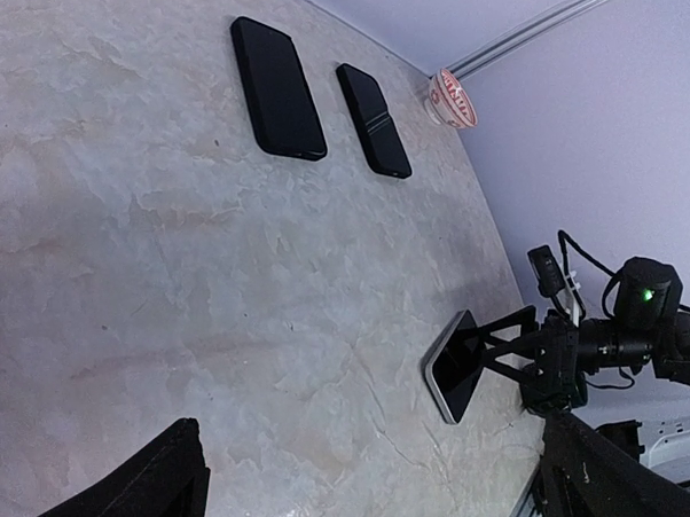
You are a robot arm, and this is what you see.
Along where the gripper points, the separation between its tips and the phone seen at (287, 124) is 272 millimetres.
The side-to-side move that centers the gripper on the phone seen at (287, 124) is 67 millimetres to the left.
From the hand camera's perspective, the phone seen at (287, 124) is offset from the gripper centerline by 33 millimetres up.
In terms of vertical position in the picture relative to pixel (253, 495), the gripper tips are further up.
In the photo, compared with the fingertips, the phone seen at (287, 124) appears higher.
